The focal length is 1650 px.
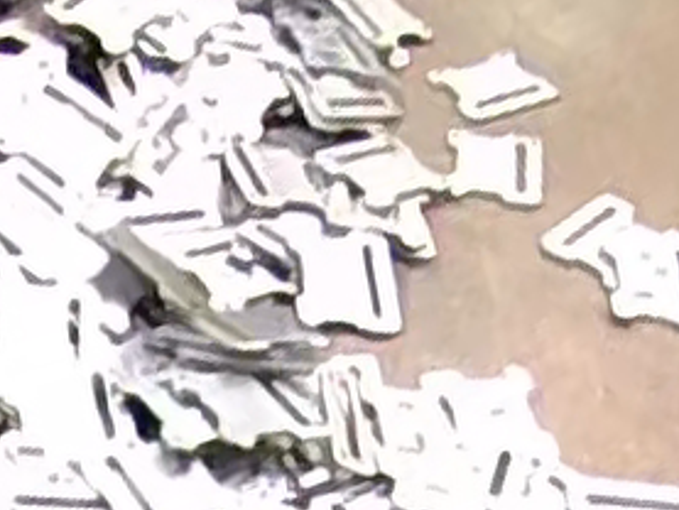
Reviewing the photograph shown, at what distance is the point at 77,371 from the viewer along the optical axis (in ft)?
1.979

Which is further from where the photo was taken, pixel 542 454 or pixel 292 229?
pixel 292 229

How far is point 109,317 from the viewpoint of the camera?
630mm

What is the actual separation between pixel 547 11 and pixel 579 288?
214 millimetres

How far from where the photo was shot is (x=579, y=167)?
0.752 m

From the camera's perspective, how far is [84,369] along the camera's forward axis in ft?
1.985

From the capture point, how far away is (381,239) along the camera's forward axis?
2.266ft

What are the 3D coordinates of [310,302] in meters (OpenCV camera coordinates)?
(-0.012, 0.019, 0.662)

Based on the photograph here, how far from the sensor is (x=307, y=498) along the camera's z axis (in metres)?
0.579

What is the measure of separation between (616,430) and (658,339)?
2.15 inches

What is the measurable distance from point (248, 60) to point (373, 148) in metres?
0.072

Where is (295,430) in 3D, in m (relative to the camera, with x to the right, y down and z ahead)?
(-0.016, 0.062, 0.586)

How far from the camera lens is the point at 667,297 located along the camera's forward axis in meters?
0.680

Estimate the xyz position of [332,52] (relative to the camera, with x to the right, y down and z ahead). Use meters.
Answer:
(-0.004, -0.094, 0.777)

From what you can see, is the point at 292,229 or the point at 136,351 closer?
the point at 136,351

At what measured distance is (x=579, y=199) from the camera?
733 mm

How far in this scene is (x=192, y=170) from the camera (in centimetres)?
70.0

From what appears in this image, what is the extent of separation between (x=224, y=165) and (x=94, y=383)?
0.465ft

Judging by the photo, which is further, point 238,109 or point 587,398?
point 238,109

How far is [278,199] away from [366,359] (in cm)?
9.4

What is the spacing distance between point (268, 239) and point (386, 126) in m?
0.104
